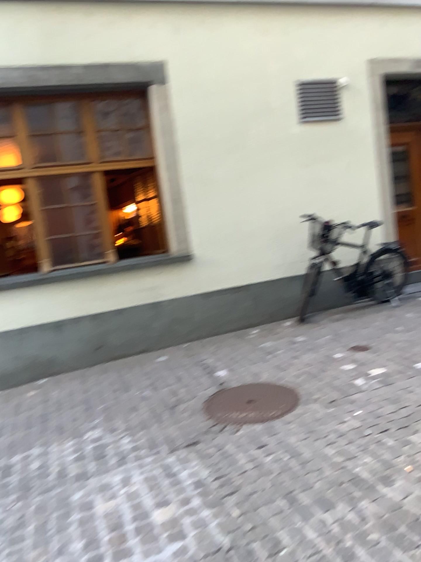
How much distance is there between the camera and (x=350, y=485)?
221 centimetres

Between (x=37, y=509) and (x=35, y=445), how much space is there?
86 cm

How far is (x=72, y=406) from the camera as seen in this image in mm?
3920

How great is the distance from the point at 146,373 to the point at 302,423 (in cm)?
194

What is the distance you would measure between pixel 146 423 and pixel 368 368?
180 cm

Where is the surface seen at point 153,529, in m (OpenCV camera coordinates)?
(-0.26, 1.17, 2.14)

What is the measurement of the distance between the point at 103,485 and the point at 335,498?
4.19ft

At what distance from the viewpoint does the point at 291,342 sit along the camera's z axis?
4773 mm

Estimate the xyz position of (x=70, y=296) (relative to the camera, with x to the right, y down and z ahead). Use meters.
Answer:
(-1.46, 0.23, 4.90)

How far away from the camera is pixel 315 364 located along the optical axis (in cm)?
405

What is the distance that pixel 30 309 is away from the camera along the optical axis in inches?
188

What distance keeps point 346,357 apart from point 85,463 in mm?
2335

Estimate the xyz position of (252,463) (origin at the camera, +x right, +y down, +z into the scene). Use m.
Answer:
(0.24, 1.04, 2.59)

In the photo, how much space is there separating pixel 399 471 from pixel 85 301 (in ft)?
11.8

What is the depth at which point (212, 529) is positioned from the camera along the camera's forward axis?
207 centimetres

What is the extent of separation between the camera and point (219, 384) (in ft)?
13.0

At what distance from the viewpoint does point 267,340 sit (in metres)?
4.99

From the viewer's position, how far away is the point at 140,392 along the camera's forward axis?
13.1 ft
